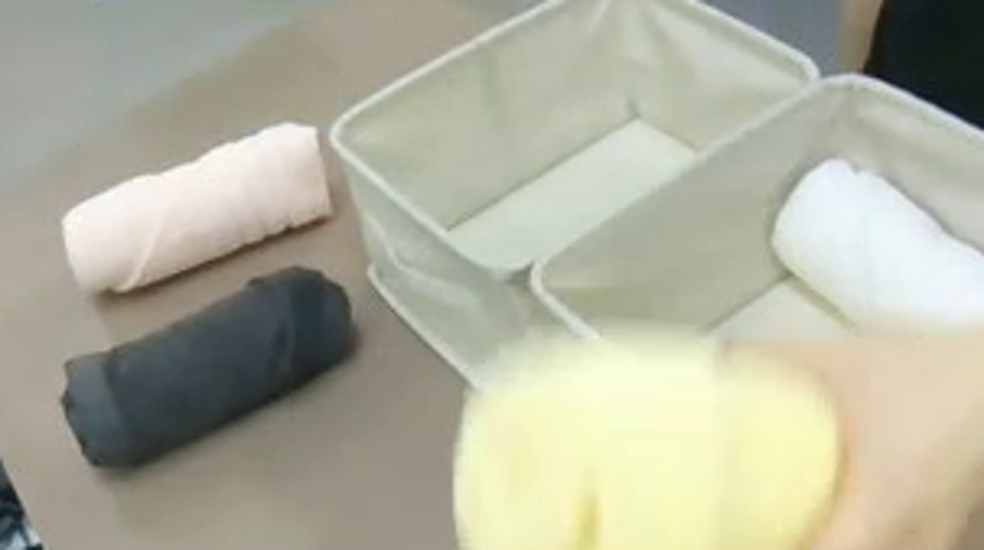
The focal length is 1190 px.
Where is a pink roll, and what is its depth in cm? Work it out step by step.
Pixel: (158, 226)
Endpoints: (181, 167), (216, 258)
Apparent size = √((216 - 181)² + (258 - 167)²) = 97 px
Actual size ≈ 7.8 cm
Depth = focal length × actual size / apparent size = 1190 × 7.8 / 97 = 95.7 cm
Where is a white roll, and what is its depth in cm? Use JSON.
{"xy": [855, 235], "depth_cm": 70.1}
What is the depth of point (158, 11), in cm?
321.9
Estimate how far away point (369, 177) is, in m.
0.749
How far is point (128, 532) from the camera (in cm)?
78.9
